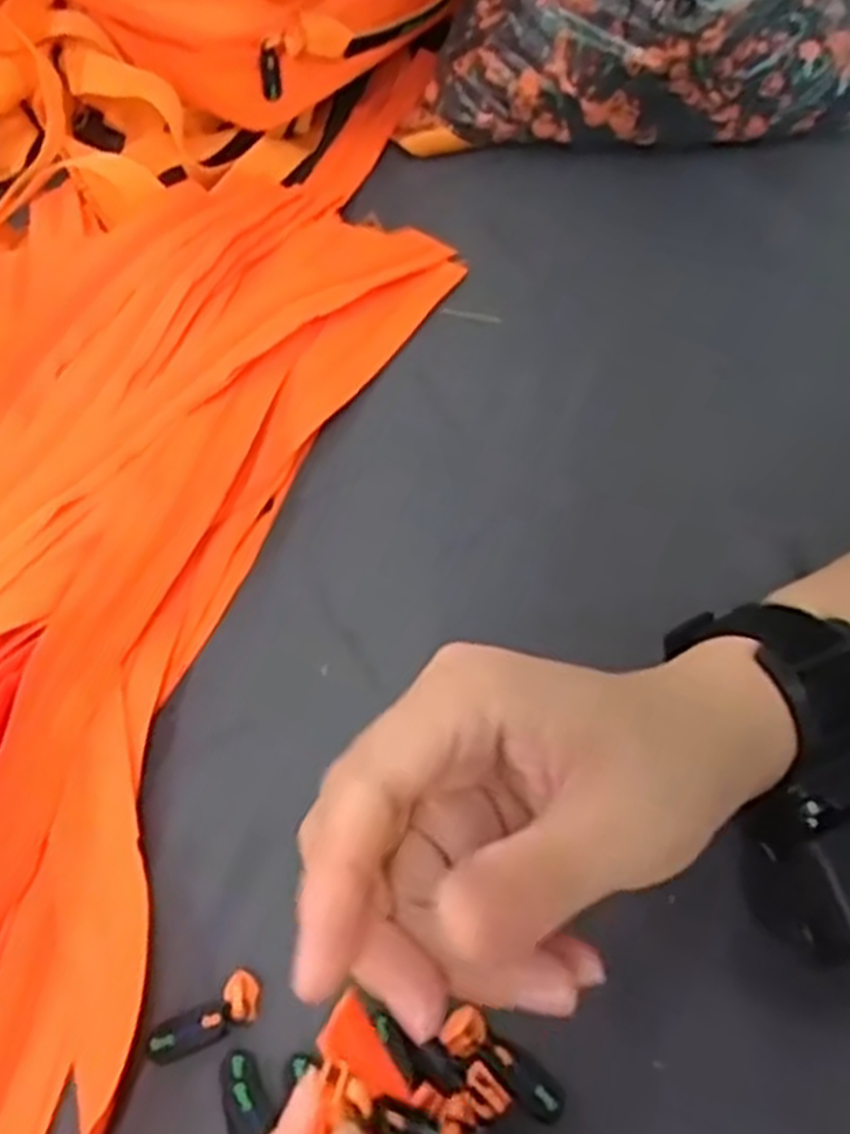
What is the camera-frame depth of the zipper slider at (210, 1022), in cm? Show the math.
Opposite edges: (148, 1061), (261, 983)
True size across the line of sight ~ 4.2 cm
Size in pixels = sqrt((261 - 148)**2 + (1061 - 983)**2) = 137 px
Focal length ~ 1020 px
Distance from the camera = focal length * true size / size in pixels = 1020 * 4.2 / 137 = 31.3 cm
